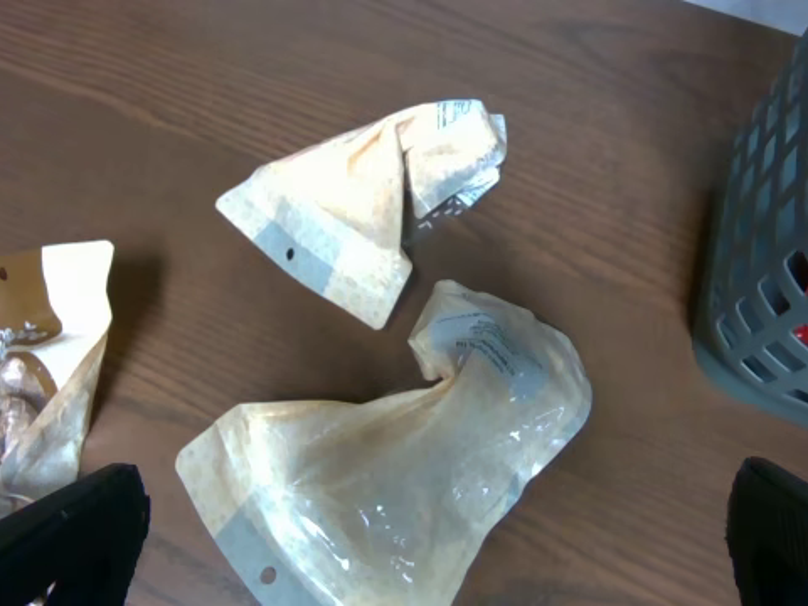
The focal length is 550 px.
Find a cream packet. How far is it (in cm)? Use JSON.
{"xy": [354, 497], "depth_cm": 26.1}
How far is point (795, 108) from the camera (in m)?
0.295
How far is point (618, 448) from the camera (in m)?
0.322
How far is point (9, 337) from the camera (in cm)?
31.0
